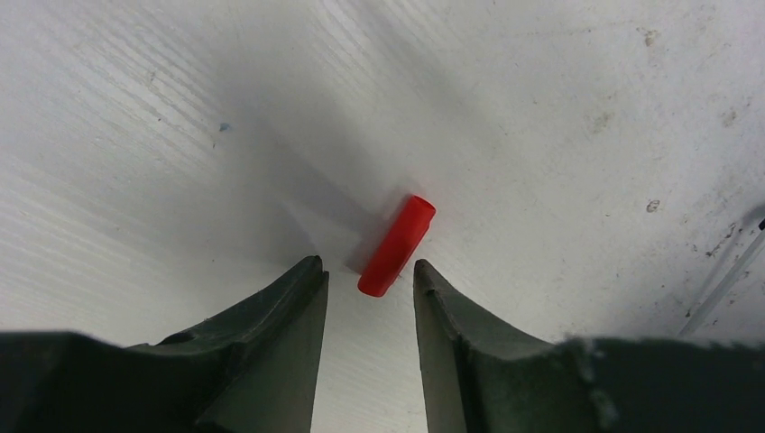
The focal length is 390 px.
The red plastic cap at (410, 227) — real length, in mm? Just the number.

44

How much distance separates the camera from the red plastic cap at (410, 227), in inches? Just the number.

5.8

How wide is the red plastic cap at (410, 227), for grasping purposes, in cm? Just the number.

1.3

